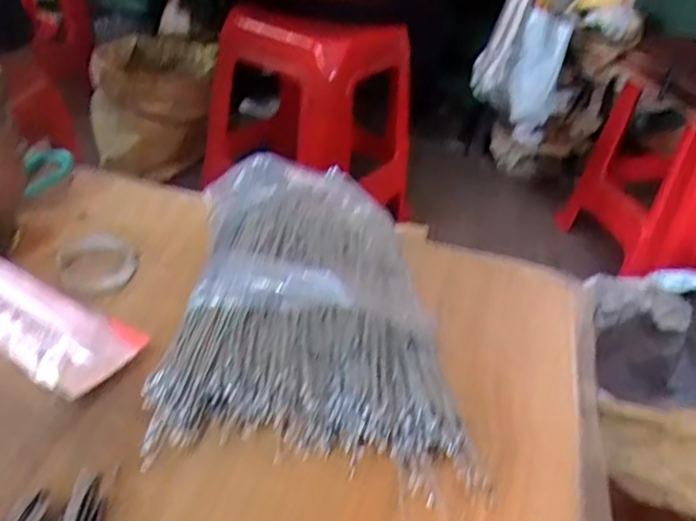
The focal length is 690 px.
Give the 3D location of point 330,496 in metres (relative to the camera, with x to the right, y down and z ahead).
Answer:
(-0.007, 0.103, 0.301)

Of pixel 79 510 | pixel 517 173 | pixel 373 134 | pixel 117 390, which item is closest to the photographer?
pixel 79 510

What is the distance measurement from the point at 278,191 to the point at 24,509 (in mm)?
236

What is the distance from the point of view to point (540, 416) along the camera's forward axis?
0.363 metres

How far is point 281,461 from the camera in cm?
31.5

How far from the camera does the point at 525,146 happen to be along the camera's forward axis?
198.9cm

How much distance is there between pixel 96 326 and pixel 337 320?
0.409 ft

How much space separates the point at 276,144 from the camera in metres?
1.618

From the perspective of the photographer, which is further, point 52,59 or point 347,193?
point 52,59

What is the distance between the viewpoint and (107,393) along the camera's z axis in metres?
0.357

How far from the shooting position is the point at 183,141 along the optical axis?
172.4 cm

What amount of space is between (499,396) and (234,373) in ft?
0.467

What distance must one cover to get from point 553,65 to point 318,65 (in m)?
0.789

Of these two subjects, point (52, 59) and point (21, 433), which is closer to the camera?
point (21, 433)

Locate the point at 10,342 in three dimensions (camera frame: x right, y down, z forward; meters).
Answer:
(-0.171, 0.041, 0.350)

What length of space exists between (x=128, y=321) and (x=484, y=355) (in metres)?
0.209

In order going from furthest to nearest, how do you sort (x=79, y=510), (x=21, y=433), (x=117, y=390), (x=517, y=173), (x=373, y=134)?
(x=517, y=173) > (x=373, y=134) > (x=117, y=390) > (x=21, y=433) > (x=79, y=510)

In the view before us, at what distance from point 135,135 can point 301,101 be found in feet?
1.767

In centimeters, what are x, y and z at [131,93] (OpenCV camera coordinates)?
(-51.5, -39.6, 164.3)

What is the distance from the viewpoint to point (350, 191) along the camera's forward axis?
49.3 cm

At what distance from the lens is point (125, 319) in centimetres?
40.8

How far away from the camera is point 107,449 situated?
321mm

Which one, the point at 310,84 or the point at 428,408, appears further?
the point at 310,84
